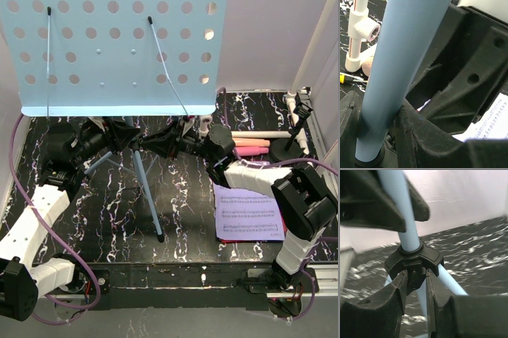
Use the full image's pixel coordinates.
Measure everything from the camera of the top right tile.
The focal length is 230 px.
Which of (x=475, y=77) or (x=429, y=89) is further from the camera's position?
(x=429, y=89)

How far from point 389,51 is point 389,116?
0.129 ft

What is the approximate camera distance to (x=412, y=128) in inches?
3.52

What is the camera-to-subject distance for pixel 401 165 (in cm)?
10.1

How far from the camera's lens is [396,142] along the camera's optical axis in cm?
11.5

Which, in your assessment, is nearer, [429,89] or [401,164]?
[401,164]

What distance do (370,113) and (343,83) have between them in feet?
1.365

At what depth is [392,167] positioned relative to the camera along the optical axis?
0.521ft

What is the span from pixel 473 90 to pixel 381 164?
0.092 metres

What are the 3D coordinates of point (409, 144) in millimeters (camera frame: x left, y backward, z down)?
(5, -78, 20)

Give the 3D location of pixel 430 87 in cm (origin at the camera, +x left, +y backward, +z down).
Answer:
(-0.5, -22.0, 0.3)

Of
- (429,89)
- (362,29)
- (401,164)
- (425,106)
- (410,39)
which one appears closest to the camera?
(410,39)

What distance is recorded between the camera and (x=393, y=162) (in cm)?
16.0

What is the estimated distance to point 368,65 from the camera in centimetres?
51.5

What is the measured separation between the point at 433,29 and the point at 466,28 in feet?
0.432

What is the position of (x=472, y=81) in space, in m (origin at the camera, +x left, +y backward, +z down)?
(-0.036, -0.189, -0.002)

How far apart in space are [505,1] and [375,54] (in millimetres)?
140

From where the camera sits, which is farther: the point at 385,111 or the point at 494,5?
the point at 494,5

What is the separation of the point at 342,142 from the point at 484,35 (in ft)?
0.489

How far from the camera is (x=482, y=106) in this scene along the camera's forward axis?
22.0cm

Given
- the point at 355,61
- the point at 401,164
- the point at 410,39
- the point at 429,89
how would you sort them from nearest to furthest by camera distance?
1. the point at 410,39
2. the point at 401,164
3. the point at 429,89
4. the point at 355,61

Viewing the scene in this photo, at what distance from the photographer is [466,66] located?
18.9 cm

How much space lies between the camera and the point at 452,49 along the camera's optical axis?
20.9 cm
